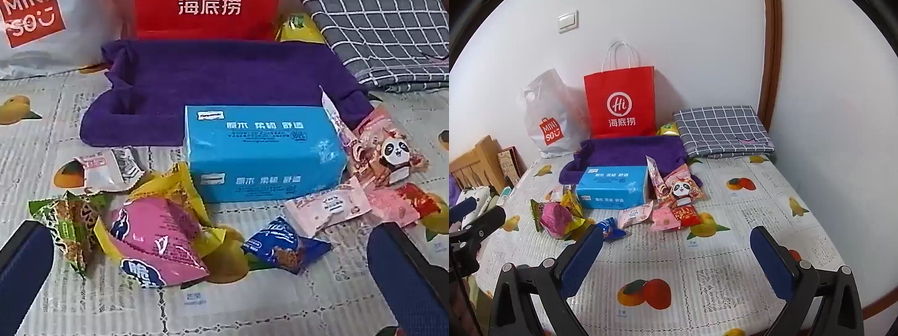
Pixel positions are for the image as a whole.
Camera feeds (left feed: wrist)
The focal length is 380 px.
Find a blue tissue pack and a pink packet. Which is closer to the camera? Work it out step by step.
Blue tissue pack: at (261, 151), depth ≈ 34.6 cm
Pink packet: at (156, 238), depth ≈ 25.9 cm
Comparison: 25.9 < 34.6
Closer to the camera: pink packet
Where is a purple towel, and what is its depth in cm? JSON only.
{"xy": [218, 78], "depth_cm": 55.4}
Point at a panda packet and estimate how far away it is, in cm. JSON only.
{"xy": [393, 154], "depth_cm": 38.1}
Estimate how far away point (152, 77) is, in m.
0.549
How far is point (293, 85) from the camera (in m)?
0.547
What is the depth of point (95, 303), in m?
0.266
